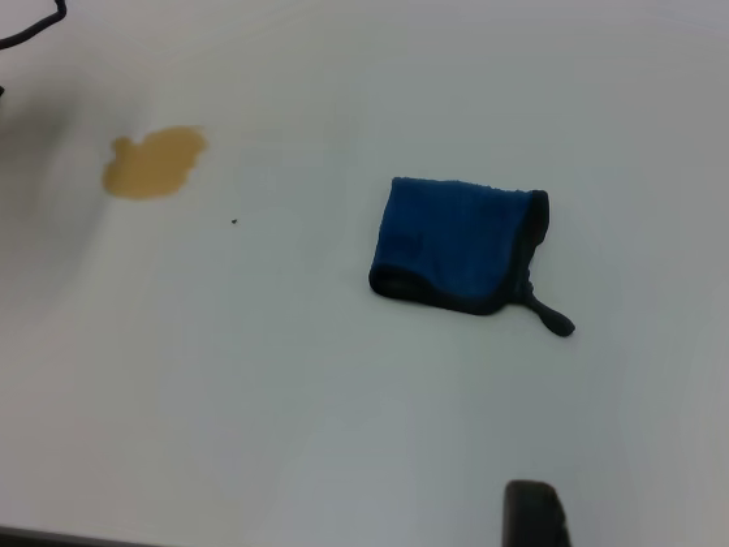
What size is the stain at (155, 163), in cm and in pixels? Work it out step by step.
True size: about 7.3 cm
Edge pixels: (102, 175), (198, 155)
Apparent size = sqrt((198 - 102)^2 + (175 - 155)^2) = 98 px
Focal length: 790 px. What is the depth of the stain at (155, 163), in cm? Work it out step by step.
Depth = focal length * true size / apparent size = 790 * 7.3 / 98 = 58.8 cm
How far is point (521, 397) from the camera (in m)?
0.51
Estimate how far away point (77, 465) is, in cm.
48.6
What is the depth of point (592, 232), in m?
0.58
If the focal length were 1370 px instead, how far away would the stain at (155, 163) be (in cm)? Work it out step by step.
Depth = focal length * true size / apparent size = 1370 * 7.3 / 98 = 102.1 cm
